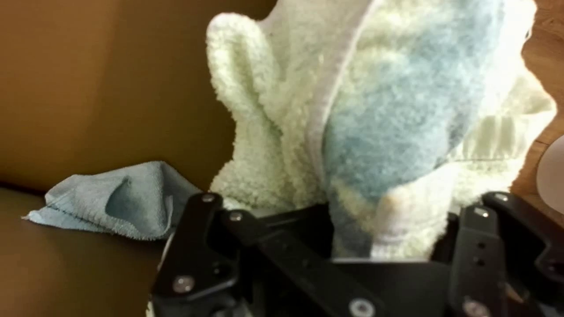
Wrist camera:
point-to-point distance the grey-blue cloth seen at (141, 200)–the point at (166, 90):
0.127 m
